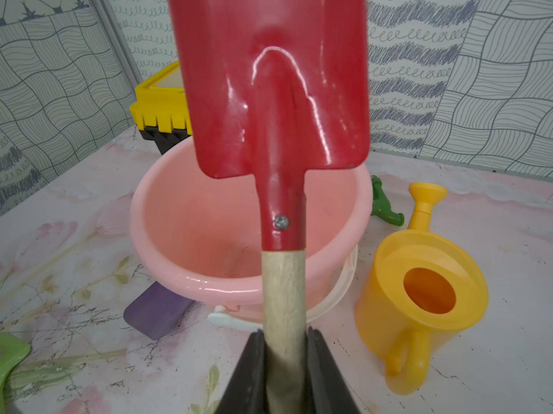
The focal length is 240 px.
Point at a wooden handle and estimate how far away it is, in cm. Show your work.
Location: (284, 263)
Edges: (265, 339), (305, 339)
Size in the image = 305 - 265 = 40 px
Actual size ≈ 1.4 cm
Depth = focal length · actual size / size in the image = 240 · 1.4 / 40 = 8.4 cm
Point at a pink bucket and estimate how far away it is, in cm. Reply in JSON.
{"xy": [194, 214], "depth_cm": 29.0}
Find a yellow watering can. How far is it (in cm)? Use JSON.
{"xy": [425, 294], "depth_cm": 23.5}
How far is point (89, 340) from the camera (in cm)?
31.7
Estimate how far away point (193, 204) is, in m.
0.288
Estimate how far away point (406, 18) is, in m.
0.409
